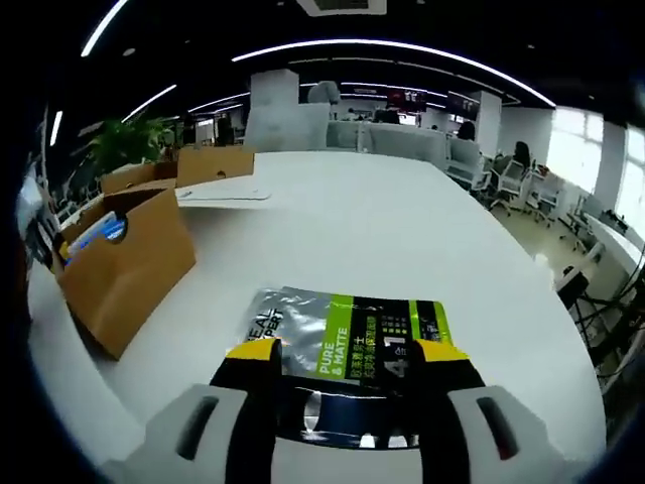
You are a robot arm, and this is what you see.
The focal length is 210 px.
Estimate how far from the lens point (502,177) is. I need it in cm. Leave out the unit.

217.8

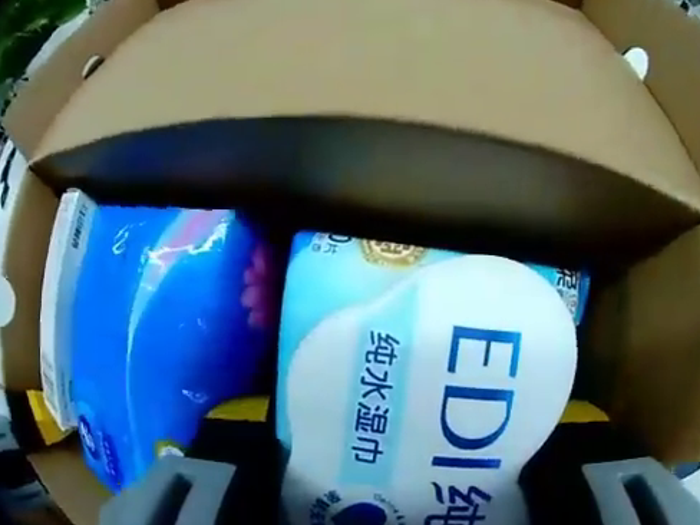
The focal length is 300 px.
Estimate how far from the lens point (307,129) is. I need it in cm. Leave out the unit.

5.6

